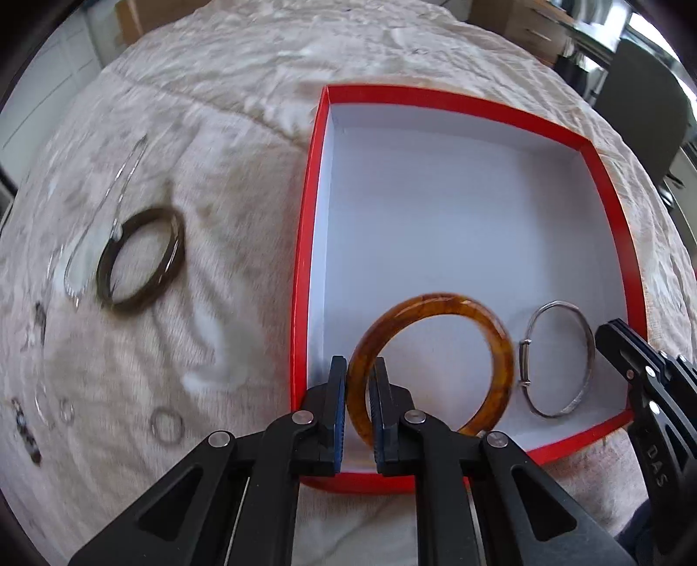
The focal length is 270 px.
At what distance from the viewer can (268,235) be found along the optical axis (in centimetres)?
13.1

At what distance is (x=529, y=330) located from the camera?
124 mm

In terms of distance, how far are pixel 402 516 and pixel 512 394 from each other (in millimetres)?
80

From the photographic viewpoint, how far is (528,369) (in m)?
0.117

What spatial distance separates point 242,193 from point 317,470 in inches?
5.68

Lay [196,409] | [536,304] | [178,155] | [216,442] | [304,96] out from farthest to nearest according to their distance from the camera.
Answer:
[304,96]
[178,155]
[536,304]
[196,409]
[216,442]

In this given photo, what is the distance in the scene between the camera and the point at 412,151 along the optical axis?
0.481ft

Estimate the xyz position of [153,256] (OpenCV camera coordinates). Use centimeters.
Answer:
(-11.9, -2.4, 12.6)

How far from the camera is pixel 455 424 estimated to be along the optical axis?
10.4 centimetres

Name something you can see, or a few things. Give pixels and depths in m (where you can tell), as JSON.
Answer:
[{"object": "thin shiny chain", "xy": [128, 176]}, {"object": "thin silver wire bangle", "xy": [540, 314]}, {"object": "round see-through orange-brown plastic bangle", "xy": [501, 348]}, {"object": "crumpled pale pink cover", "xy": [218, 131], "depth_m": 0.158}, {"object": "small plain ring", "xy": [167, 426]}, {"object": "dark brown round bangle", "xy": [174, 257]}]

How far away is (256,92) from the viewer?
187mm

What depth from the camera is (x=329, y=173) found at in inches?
5.27

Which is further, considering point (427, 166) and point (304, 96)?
point (304, 96)

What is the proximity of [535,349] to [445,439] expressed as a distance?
93 mm

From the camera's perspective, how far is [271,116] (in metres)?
0.168

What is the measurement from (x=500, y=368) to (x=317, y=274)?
3.60 inches

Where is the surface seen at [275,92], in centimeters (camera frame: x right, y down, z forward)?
(-7.2, -18.6, 18.4)
